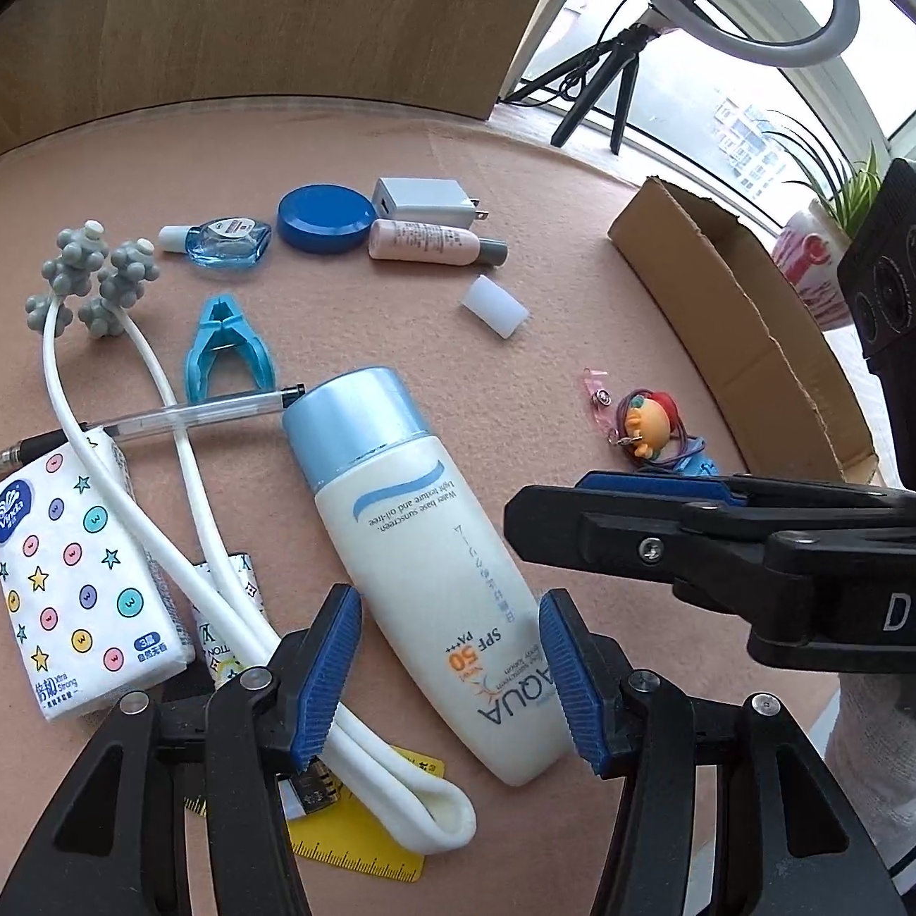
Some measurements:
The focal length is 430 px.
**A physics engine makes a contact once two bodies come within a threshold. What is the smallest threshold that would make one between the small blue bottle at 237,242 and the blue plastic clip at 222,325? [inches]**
0.8

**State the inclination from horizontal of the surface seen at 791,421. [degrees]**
86

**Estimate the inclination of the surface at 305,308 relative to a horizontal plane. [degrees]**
0

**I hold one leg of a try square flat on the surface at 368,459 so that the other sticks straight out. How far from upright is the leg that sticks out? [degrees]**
19

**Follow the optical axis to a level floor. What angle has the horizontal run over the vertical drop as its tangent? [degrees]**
32

